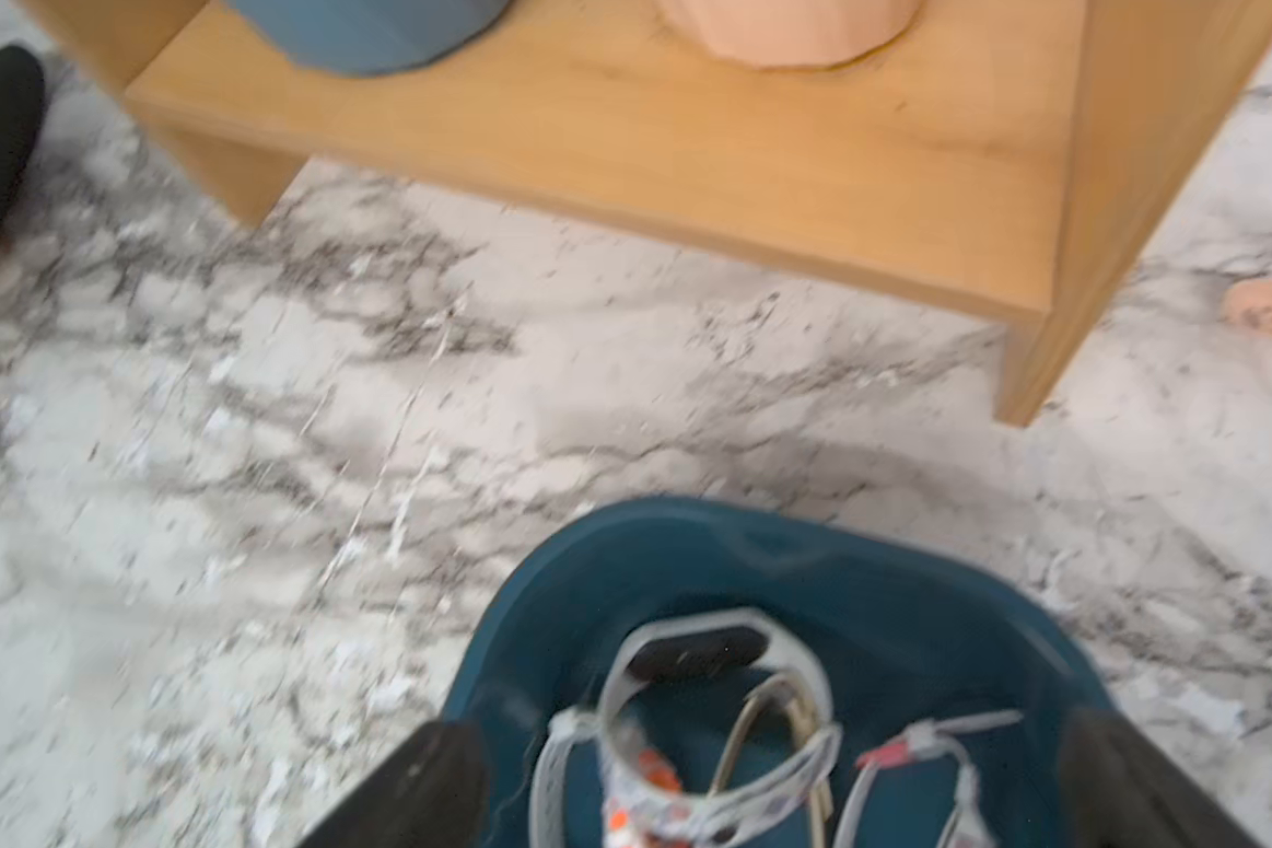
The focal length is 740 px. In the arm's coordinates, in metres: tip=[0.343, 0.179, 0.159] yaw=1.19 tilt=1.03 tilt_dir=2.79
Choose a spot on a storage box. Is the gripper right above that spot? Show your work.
Storage box: pixel (782, 556)
Spot straight below the gripper: (766, 802)
Gap right in the image ≈ 0.005 m
Gap up in the image ≈ 0.056 m
Image right, in the arm's axes = (cos(yaw), sin(yaw)) = (cos(1.19), sin(1.19)) = (0.372, 0.928)
Image up, in the arm's axes = (-sin(yaw), cos(yaw)) = (-0.928, 0.372)
Move = gap right × image right + gap up × image up = 0.005 × (0.372, 0.928) + 0.056 × (-0.928, 0.372) = (-0.050, 0.025) m
Goal = tip + move = (0.343, 0.179) + (-0.050, 0.025) = (0.293, 0.204) m
Distance to move = √((-0.050)² + 0.025²) = 0.056 m
Lined up (within 0.02 m)? 0.056 ≥ 0.02, so no
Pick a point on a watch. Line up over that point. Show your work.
Watch: pixel (693, 654)
Spot straight below the gripper: (766, 802)
Gap right in the image ≈ -0.022 m
Gap up in the image ≈ 0.036 m
Image right, in the arm's axes = (cos(yaw), sin(yaw)) = (cos(1.19), sin(1.19)) = (0.372, 0.928)
Image up, in the arm's axes = (-sin(yaw), cos(yaw)) = (-0.928, 0.372)
Move = gap right × image right + gap up × image up = -0.022 × (0.372, 0.928) + 0.036 × (-0.928, 0.372) = (-0.042, -0.007) m
Goal = tip + move = (0.343, 0.179) + (-0.042, -0.007) = (0.301, 0.172) m
Distance to move = √((-0.042)² + (-0.007)²) = 0.043 m
Lined up to begin with (within 0.02 m)? 0.043 ≥ 0.02, so no
